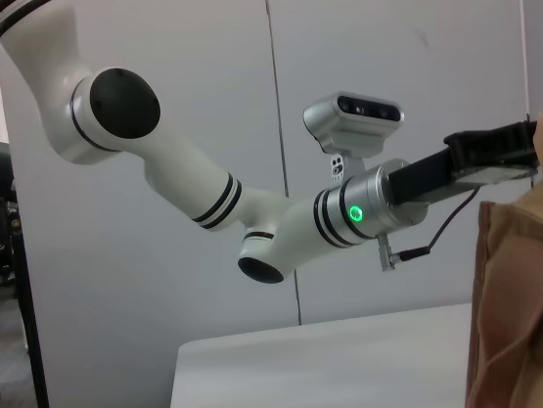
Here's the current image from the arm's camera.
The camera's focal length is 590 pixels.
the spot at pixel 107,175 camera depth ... 88.9 centimetres
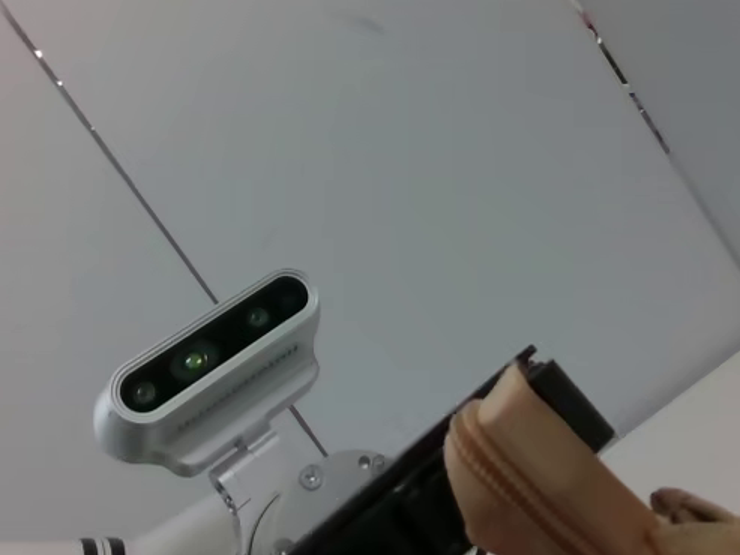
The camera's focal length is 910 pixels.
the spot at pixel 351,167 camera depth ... 79.4 centimetres
